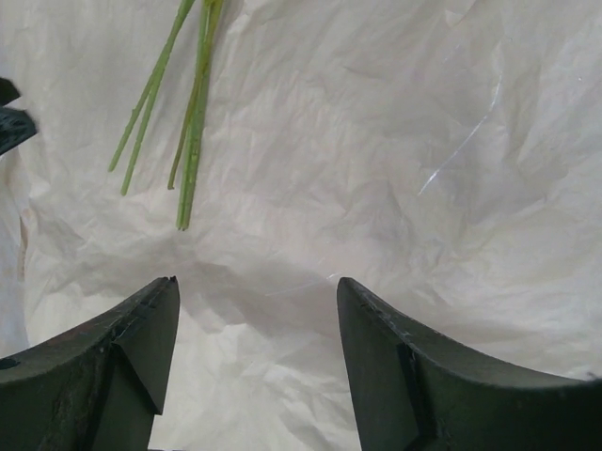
camera range to the point at x=352, y=210: 0.258 metres.
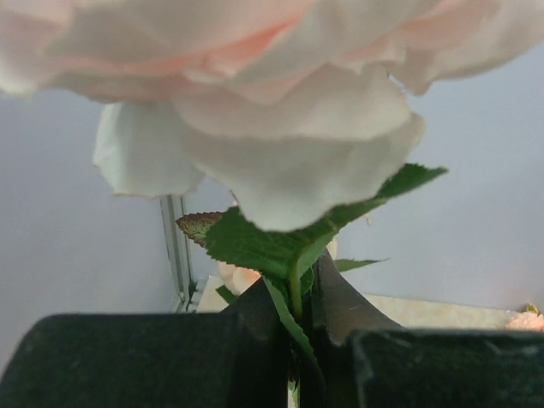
camera range to the point at x=274, y=176: 0.066 metres.
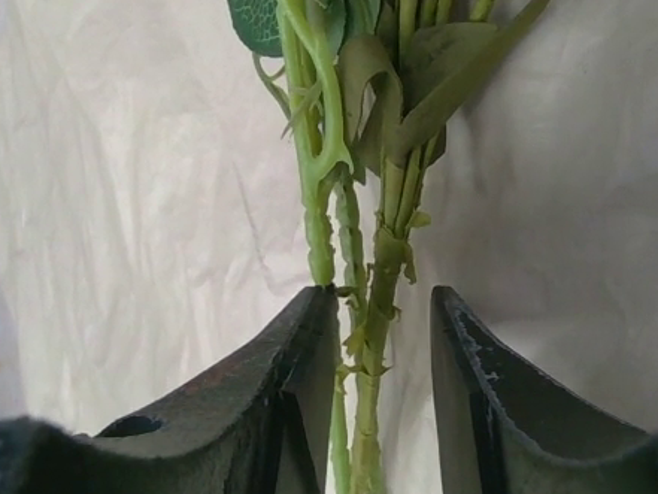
camera range to the point at x=606, y=200: 0.119 metres.
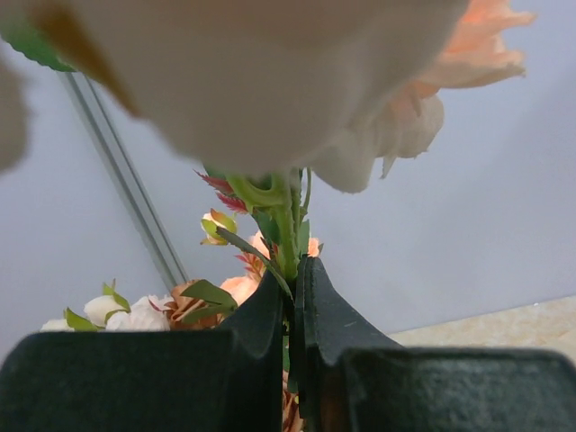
camera range to the point at x=94, y=135: 0.595 metres.
